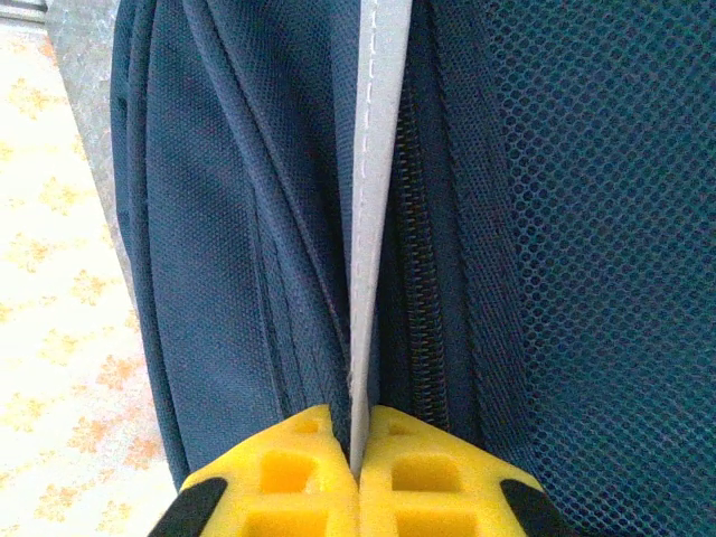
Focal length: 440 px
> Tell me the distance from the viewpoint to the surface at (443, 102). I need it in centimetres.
10
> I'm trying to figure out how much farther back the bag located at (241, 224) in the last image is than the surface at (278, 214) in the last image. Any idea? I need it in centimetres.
3
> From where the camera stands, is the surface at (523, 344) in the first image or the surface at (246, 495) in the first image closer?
surface at (246, 495) in the first image
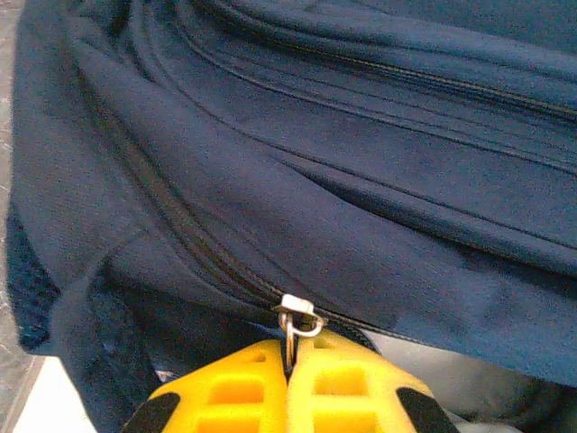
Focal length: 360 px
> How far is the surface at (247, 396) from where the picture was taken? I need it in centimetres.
7
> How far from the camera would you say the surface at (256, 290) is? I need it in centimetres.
9
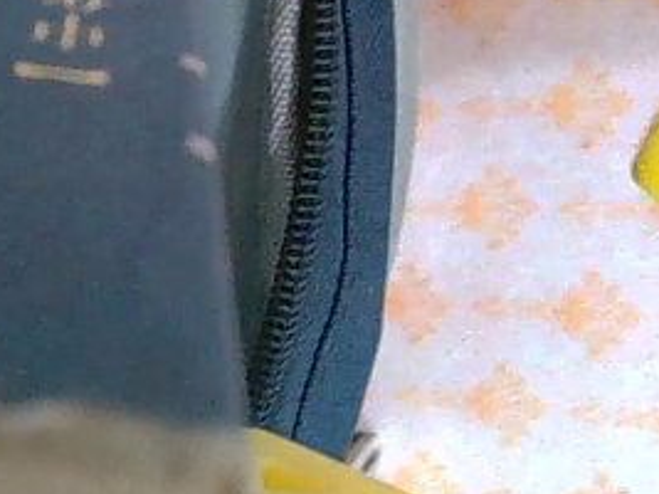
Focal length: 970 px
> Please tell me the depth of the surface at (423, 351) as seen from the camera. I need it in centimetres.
74
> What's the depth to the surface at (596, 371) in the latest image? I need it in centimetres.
70
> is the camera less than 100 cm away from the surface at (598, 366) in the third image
Yes
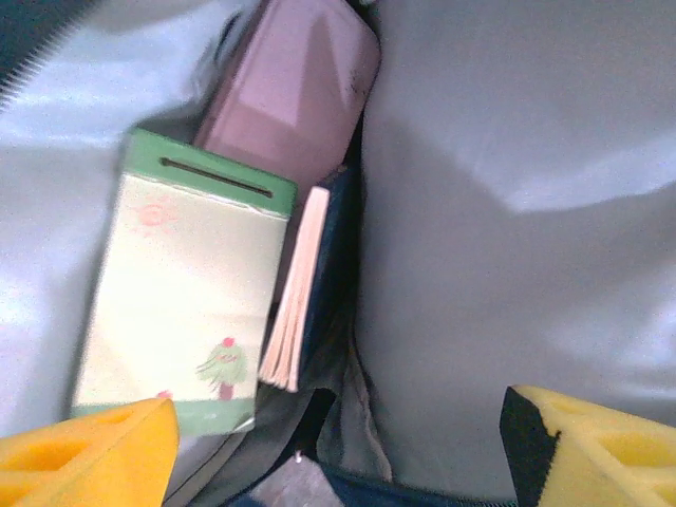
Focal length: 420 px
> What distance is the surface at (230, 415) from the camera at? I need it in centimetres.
22
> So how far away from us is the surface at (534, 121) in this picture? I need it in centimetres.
19
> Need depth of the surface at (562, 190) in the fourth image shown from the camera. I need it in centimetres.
18
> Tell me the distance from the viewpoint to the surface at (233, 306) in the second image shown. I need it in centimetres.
9
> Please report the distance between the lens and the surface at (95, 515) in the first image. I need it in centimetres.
66
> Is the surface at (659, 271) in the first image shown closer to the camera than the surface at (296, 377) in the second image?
No
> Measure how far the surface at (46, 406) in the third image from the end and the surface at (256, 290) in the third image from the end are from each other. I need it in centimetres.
12
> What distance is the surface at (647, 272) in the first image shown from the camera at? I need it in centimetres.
9
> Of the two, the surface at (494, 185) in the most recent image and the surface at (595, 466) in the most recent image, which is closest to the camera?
surface at (595, 466) in the most recent image
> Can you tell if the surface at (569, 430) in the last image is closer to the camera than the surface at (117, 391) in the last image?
Yes
